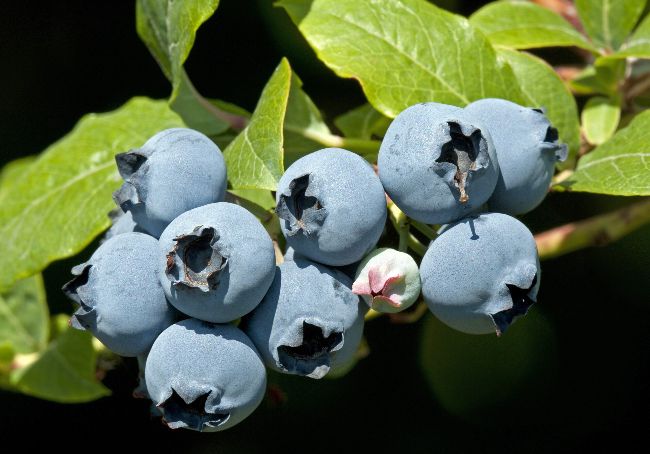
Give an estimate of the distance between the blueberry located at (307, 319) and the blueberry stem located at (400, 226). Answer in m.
Somewhere around 0.020 metres.
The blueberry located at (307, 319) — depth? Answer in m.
Approximately 0.102 metres.
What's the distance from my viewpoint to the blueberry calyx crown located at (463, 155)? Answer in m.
I'd say 0.102 metres.
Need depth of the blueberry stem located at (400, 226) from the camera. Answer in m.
I'd estimate 0.112 metres.
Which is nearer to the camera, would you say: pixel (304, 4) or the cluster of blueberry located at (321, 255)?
The cluster of blueberry located at (321, 255) is closest.
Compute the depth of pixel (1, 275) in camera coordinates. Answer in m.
The depth is 0.142 metres.
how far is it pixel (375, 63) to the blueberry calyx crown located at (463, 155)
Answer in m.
Roughly 0.033 metres in a straight line.
